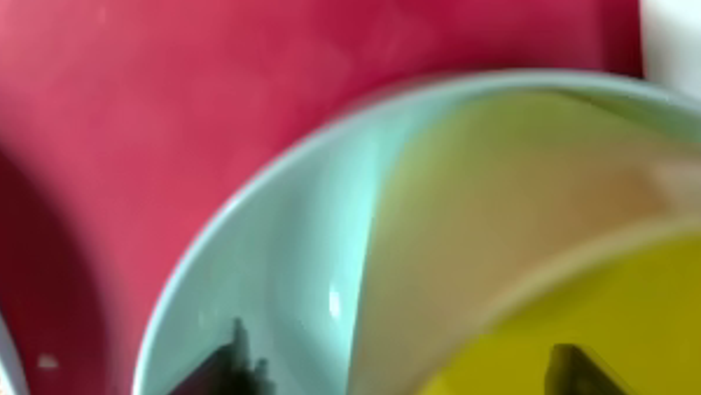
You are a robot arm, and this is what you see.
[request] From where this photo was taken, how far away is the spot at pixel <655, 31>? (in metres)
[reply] About 0.137 m from the camera.
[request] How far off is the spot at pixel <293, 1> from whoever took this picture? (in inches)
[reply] Close to 5.6 in.
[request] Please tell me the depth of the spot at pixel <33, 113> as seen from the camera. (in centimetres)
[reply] That's 15.1 cm.
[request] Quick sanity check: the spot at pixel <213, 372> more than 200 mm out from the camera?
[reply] No.
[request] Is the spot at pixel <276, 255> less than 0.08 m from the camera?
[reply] No.
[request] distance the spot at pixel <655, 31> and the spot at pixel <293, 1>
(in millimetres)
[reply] It comes to 69 mm.
